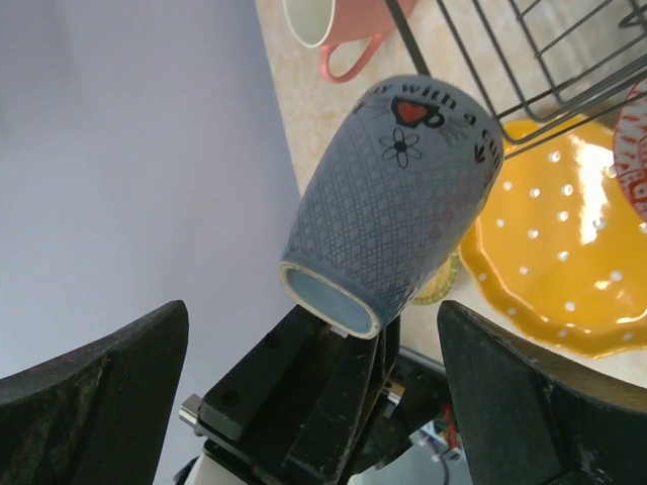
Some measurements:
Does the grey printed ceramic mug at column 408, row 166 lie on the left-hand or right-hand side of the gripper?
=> right
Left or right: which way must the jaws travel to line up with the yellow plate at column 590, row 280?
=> right
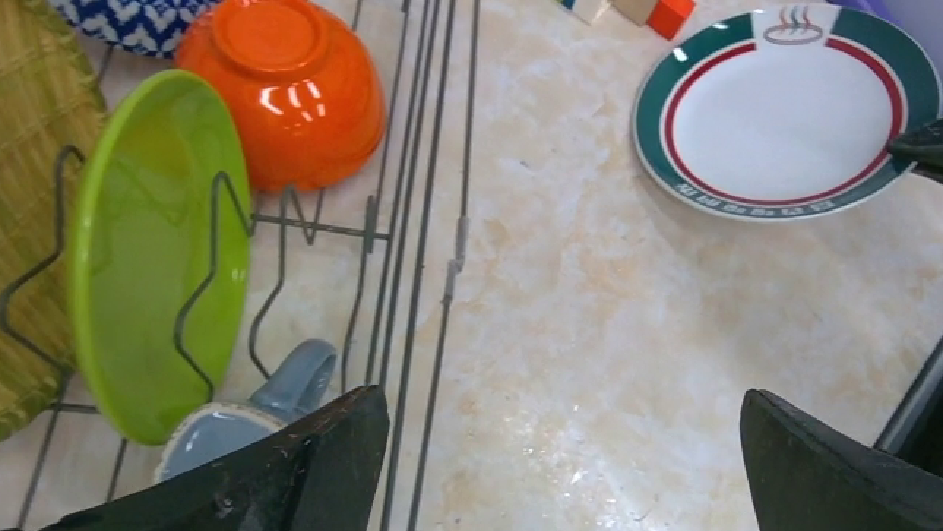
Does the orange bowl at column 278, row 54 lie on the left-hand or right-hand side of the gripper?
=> left
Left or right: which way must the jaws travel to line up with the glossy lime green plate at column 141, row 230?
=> left
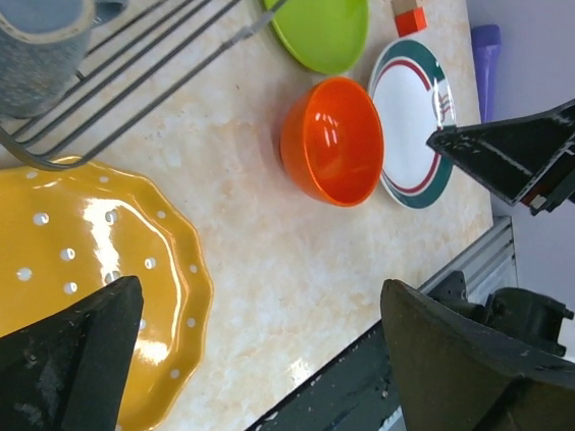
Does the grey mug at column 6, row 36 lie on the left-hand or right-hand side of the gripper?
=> left
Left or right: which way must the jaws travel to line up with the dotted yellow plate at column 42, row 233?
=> left
